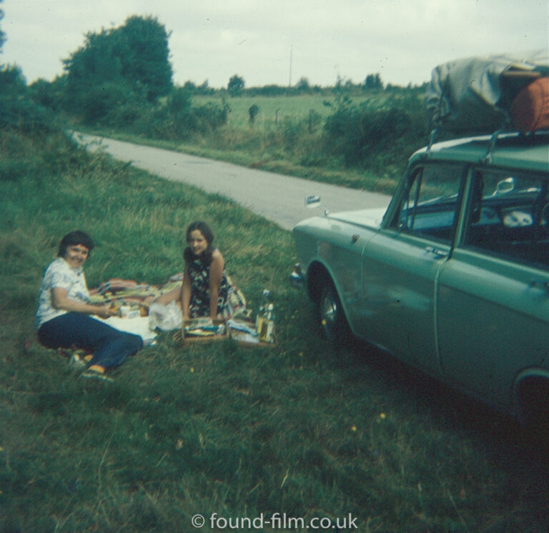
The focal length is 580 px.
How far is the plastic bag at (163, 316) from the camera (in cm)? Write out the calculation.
Endpoints: (148, 317), (182, 317)
True size ≈ 30.3 cm
Size in the image = 182 − 148 = 34 px
Distance from the camera = focal length × true size ÷ size in the image = 580 × 30.3 ÷ 34 = 516.9 cm
